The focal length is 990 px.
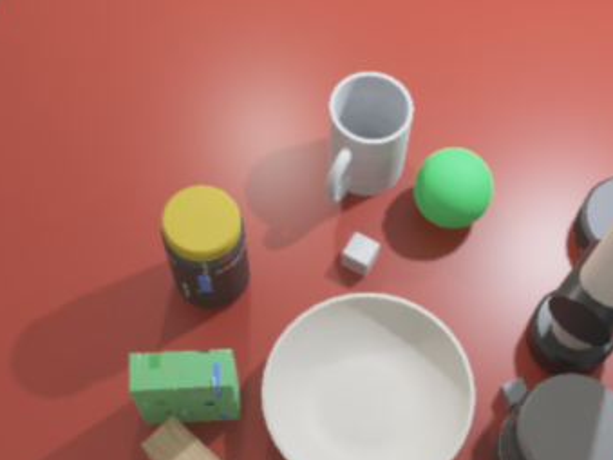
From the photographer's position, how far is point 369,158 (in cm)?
81.5

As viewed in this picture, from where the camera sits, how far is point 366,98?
2.796 ft

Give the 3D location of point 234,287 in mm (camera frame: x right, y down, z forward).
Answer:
(-56, 45, 795)

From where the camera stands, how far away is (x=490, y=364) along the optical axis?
2.631ft

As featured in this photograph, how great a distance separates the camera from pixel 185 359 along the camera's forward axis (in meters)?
0.714

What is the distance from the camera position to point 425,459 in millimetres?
749

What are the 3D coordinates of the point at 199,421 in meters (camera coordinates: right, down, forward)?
(-0.082, 0.149, 0.780)

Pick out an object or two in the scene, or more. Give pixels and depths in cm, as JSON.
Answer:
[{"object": "box", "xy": [185, 386], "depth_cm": 70.5}, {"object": "jar", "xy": [561, 444], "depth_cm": 67.2}]

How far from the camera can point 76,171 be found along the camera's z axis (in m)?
0.879

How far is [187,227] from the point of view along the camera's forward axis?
0.738 meters

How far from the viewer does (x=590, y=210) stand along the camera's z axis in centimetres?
82.7
